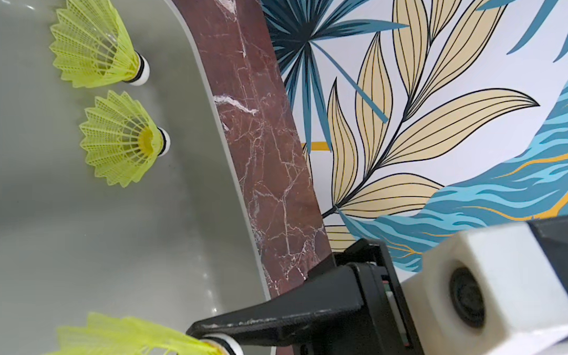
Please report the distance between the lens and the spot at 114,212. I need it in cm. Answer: 27.4 centimetres or so.
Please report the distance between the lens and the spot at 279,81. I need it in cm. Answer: 64.6 centimetres or so.
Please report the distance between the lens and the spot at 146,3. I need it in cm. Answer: 30.7 centimetres or so.
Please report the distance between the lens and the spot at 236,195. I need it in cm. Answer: 33.5 centimetres or so.
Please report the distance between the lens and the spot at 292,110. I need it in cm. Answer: 72.5 centimetres or so.
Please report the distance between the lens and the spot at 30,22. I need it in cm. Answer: 25.5 centimetres or so.
